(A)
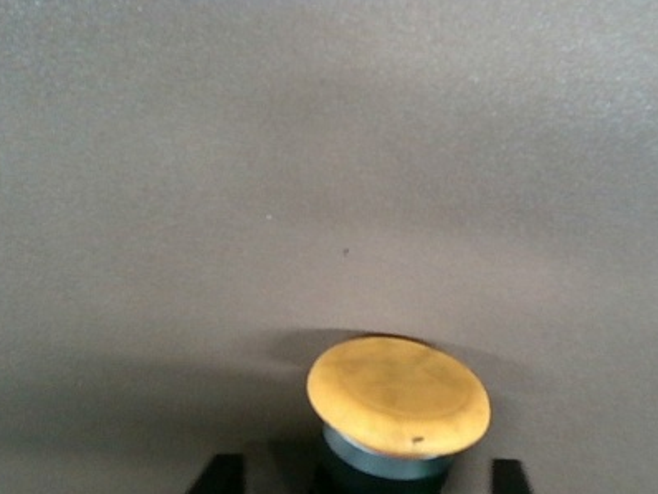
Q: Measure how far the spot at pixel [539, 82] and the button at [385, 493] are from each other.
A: My estimate is 4 inches.
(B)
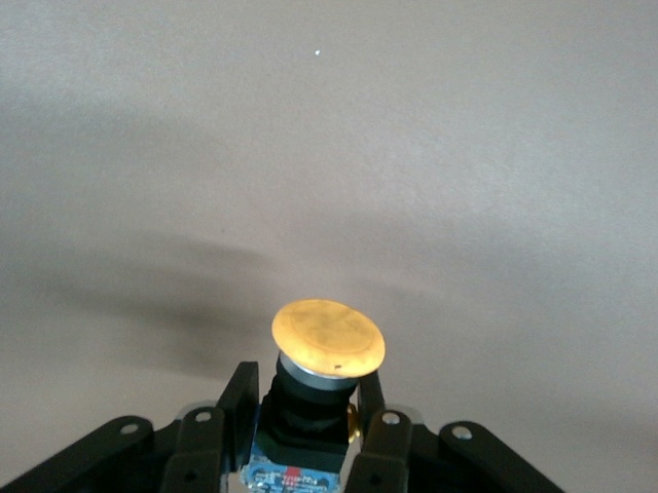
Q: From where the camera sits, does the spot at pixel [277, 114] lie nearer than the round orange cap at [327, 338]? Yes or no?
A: No
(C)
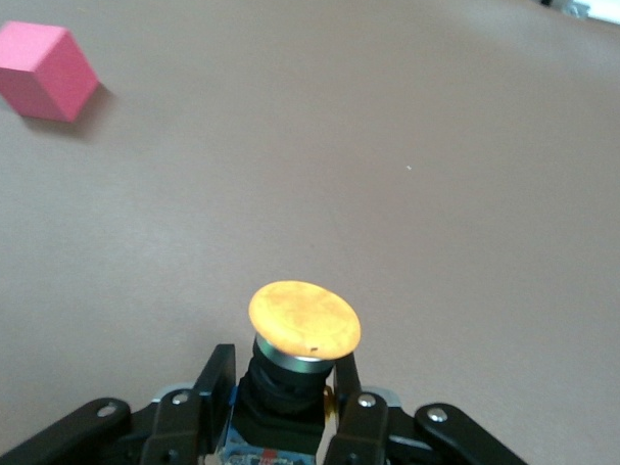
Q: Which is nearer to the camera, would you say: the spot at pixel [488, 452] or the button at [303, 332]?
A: It looks like the spot at pixel [488, 452] is nearer.
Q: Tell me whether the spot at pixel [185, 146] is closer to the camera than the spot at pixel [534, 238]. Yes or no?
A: No
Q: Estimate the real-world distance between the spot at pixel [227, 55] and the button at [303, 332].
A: Straight line: 15 inches.
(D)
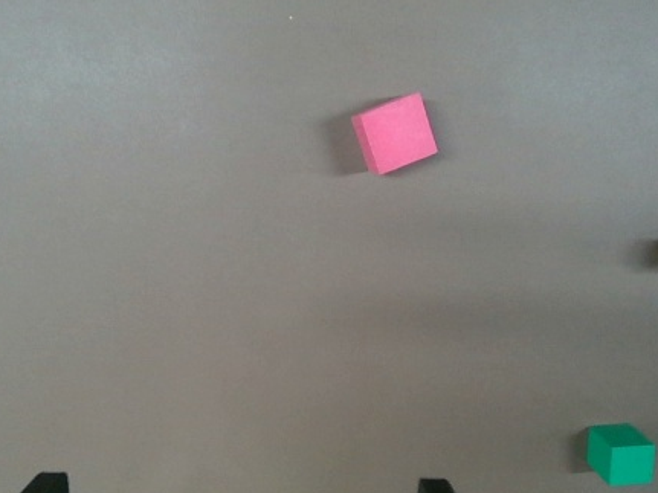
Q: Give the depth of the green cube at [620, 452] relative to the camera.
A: Its depth is about 26 inches.
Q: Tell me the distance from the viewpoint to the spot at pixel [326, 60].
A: That's 24 inches.
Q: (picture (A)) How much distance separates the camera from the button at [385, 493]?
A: Close to 5 inches.
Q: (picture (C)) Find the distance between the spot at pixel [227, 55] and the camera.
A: Roughly 16 inches.
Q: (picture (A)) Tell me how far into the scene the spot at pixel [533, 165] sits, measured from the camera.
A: 5 inches, roughly.
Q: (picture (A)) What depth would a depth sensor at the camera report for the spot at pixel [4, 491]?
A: It's roughly 6 inches from the lens.
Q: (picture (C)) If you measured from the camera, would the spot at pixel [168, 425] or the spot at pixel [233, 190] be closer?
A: Looks like the spot at pixel [168, 425].
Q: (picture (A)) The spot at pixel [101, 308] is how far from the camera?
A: Roughly 6 inches.
